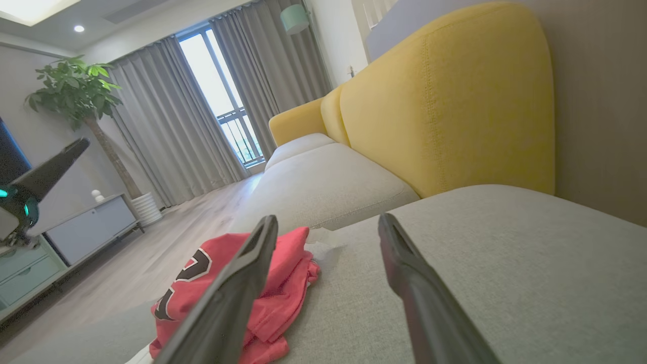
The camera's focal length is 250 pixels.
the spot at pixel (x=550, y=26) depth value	0.48 metres
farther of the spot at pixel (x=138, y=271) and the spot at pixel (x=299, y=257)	the spot at pixel (x=138, y=271)
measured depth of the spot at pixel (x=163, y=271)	1.54 metres
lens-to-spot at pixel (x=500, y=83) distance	0.49 metres
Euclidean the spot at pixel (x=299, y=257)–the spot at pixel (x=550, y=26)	0.68 metres
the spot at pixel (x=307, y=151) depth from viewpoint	1.52 metres
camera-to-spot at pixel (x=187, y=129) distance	3.44 metres
